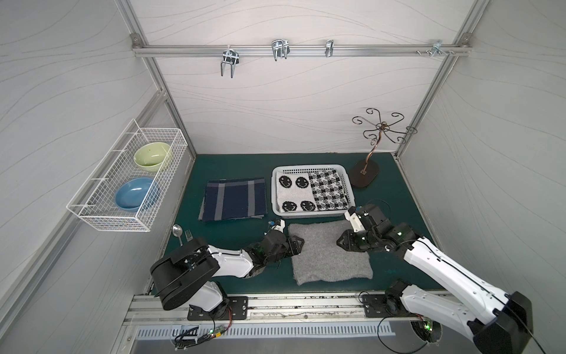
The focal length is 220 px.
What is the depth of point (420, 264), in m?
0.506
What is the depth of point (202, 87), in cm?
95.0
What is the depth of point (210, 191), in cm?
104.4
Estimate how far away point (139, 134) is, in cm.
76.3
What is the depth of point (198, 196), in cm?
104.3
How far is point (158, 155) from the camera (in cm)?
74.9
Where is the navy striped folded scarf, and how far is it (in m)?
(223, 199), 1.013 m
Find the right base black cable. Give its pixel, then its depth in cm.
(378, 330), 66.1 cm
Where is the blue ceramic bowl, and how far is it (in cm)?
(134, 194), 66.9 cm
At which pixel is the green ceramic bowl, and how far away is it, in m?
(150, 157), 0.746 m
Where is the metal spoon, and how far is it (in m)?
(177, 229), 0.919 m
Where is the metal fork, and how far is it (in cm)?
(188, 235), 91.9 cm
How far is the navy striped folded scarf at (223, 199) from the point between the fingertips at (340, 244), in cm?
56.2
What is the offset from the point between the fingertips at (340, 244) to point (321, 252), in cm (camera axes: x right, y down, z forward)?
-5.9, 5.2, 6.0
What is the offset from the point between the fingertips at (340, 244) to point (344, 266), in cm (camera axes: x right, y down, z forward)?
2.3, 9.3, 3.0
